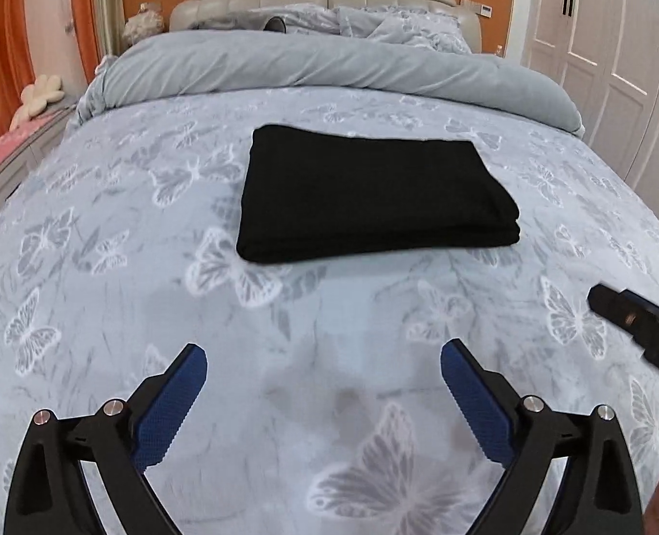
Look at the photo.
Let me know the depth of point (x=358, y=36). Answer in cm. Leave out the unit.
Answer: 92.4
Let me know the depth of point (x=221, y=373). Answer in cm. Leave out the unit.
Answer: 20.9
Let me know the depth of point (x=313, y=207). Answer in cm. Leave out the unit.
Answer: 27.7
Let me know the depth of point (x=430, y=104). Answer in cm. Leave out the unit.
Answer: 66.2
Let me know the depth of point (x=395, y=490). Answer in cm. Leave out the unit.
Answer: 15.7
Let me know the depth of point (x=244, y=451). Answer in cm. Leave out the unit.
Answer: 17.2
